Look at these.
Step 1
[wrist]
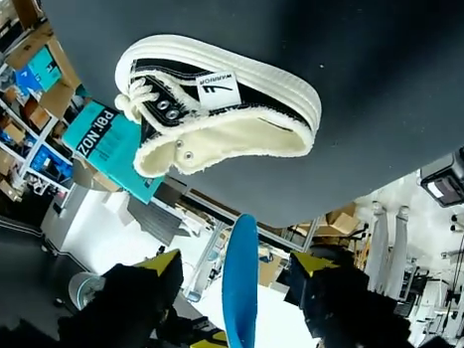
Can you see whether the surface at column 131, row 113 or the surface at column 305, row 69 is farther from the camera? surface at column 131, row 113
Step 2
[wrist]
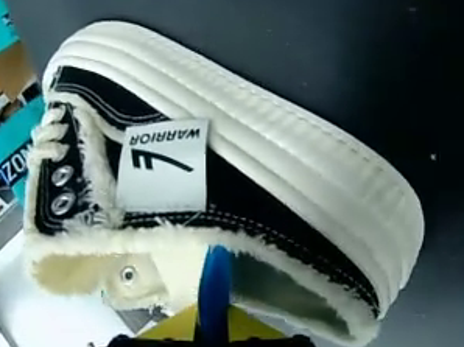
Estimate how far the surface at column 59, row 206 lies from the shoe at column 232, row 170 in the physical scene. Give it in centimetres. 7.1
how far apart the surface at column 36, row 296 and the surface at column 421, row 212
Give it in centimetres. 394.3
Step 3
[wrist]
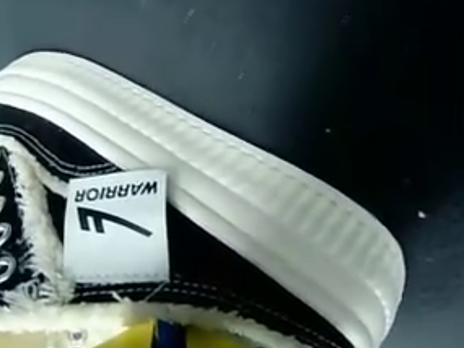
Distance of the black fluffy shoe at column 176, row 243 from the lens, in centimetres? 10.3
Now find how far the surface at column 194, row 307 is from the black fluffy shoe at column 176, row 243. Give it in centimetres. 2.1
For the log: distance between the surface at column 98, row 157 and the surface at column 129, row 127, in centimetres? 1.6
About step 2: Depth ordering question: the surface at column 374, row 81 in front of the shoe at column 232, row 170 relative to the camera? Yes.
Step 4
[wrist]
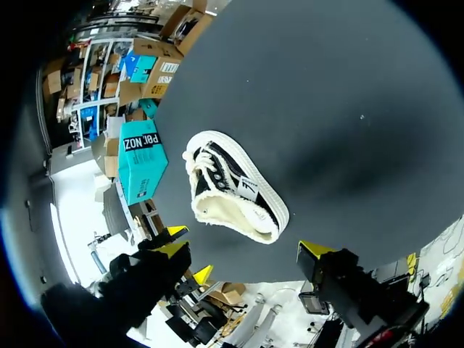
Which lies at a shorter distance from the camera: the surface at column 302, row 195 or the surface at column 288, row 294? surface at column 302, row 195
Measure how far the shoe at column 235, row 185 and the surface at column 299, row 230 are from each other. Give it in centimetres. 14.2
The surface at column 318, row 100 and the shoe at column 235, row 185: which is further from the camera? shoe at column 235, row 185
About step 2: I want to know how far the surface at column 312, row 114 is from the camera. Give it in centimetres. 11.6
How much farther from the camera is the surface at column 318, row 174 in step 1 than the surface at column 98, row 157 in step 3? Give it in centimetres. 17.7
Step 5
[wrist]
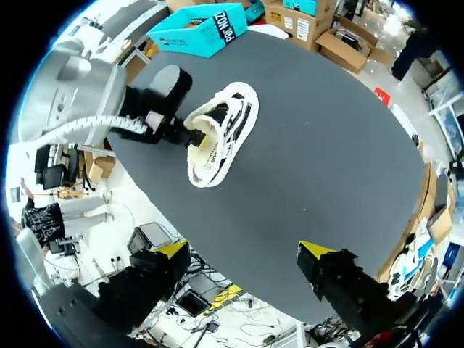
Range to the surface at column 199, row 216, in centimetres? 35.5
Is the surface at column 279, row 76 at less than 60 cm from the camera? Yes.
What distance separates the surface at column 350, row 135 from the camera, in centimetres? 29.6
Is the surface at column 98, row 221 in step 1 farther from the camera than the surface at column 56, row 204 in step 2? Yes.
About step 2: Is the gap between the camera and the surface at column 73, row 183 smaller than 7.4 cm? No.
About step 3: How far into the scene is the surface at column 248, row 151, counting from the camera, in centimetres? 11.5
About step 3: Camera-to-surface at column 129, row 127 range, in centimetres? 12.4
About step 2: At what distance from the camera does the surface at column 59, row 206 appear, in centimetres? 11.9
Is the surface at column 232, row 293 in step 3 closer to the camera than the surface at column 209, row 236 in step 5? Yes.
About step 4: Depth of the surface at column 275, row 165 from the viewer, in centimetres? 25.4
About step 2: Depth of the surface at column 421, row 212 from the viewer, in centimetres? 10.3
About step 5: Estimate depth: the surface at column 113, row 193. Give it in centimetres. 139.8
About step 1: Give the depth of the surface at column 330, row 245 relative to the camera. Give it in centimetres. 214.5
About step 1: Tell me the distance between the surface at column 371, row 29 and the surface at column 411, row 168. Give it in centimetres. 17.1
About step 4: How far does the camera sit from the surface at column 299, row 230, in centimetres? 25.5
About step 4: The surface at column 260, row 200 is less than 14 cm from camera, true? No.
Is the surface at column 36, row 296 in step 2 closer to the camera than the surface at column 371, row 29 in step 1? No.
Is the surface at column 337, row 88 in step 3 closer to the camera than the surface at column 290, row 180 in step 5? Yes.
